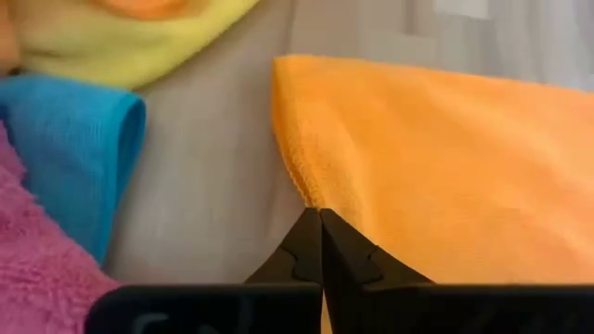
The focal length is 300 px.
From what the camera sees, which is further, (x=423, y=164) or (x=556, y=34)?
(x=556, y=34)

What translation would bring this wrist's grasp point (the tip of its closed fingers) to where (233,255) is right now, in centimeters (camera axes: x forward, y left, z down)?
(2.2, 3.8, 1.9)

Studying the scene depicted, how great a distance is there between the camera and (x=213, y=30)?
0.518 ft

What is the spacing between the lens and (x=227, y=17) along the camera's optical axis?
162 mm

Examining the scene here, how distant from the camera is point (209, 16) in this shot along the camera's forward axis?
0.155m

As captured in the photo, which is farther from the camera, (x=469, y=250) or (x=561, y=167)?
(x=561, y=167)

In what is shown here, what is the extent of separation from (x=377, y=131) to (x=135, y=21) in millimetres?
127

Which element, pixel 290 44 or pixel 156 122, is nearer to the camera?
pixel 156 122

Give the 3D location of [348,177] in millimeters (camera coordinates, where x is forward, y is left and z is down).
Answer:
(141, -24, 4)

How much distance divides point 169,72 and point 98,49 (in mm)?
31

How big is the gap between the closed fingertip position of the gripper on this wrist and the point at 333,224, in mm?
18

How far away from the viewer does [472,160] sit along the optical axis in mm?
157

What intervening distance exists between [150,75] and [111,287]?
100 millimetres

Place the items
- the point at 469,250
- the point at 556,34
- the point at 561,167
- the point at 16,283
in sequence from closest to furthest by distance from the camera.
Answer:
the point at 16,283, the point at 469,250, the point at 561,167, the point at 556,34

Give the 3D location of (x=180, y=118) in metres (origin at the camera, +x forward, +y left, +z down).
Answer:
(0.148, 0.057, -0.025)

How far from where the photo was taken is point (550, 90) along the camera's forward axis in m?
0.181

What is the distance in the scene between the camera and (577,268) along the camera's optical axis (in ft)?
0.477

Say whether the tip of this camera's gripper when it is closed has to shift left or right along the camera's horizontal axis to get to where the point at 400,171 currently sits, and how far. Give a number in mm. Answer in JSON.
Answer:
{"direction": "right", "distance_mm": 41}

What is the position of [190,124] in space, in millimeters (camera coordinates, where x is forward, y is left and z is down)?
(148, 52, -22)

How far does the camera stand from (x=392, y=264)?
66 mm

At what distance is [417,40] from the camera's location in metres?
0.186

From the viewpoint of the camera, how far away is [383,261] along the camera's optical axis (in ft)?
0.223

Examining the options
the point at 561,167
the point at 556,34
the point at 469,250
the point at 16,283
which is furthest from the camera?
the point at 556,34

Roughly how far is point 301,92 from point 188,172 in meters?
0.067

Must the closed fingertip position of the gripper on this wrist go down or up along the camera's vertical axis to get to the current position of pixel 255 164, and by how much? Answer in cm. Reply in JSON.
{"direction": "up", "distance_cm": 2.1}

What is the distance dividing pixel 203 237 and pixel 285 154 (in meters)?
0.052

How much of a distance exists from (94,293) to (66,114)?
6.9 centimetres
